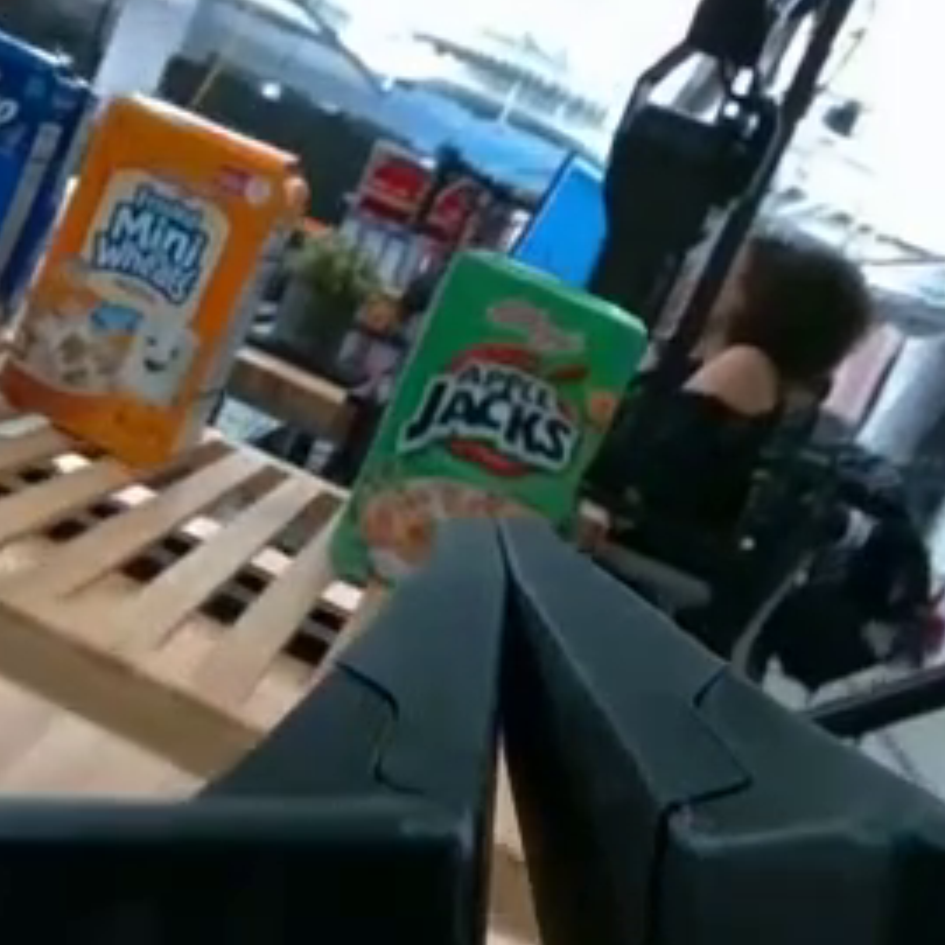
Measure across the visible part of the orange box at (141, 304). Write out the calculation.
Physical span ≈ 12.8 cm
Endpoints: (84, 445), (215, 124)
Span in pixels = √((215 − 84)² + (445 − 124)²) = 347 px
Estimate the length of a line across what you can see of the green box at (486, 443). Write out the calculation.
Physical span ≈ 7.4 cm
Endpoints: (388, 400), (577, 483)
Span in pixels = √((577 − 388)² + (483 − 400)²) = 206 px
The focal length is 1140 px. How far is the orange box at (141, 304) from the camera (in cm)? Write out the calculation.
Distance from the camera = focal length × physical span ÷ span in pixels = 1140 × 12.8 ÷ 347 = 42.1 cm
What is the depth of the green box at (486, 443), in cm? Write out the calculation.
Distance from the camera = focal length × physical span ÷ span in pixels = 1140 × 7.4 ÷ 206 = 41.0 cm
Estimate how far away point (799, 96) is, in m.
1.771
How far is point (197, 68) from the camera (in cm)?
527.3
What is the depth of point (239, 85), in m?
5.250
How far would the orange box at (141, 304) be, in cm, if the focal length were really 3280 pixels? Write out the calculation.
Distance from the camera = focal length × physical span ÷ span in pixels = 3280 × 12.8 ÷ 347 = 121.0 cm
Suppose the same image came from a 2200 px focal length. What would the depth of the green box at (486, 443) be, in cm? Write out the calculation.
Distance from the camera = focal length × physical span ÷ span in pixels = 2200 × 7.4 ÷ 206 = 79.0 cm
